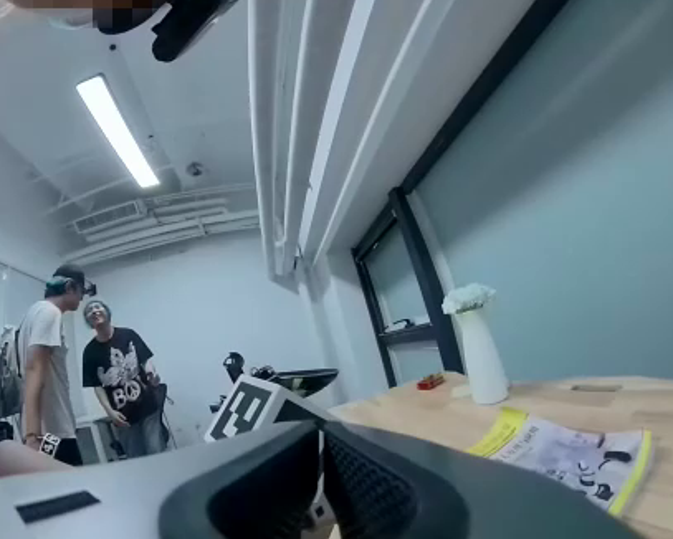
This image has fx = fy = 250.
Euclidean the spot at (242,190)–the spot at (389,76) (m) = 2.63
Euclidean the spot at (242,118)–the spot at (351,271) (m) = 1.86
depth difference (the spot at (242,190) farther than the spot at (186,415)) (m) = 0.76
